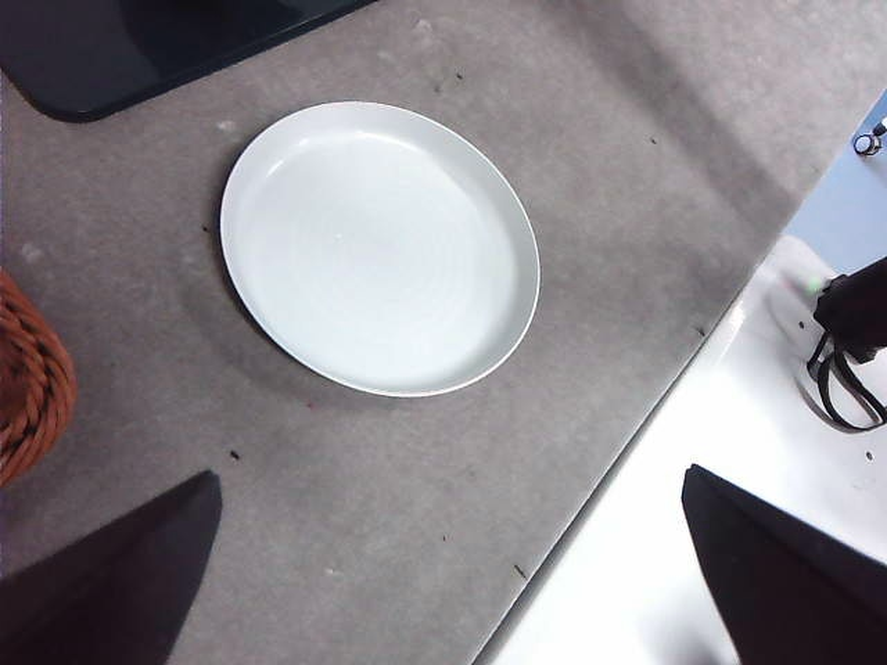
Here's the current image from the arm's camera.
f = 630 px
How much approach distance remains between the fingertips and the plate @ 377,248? 10.2 inches more.
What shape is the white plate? Round, with a low rim
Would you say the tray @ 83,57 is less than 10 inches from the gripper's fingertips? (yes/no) no
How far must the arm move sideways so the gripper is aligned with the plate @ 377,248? 1.8 inches left.
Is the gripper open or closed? It is open
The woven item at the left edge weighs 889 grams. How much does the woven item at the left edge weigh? It weighs 889 grams.
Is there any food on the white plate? No, the white plate is empty.
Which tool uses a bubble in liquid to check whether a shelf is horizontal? A spirit level
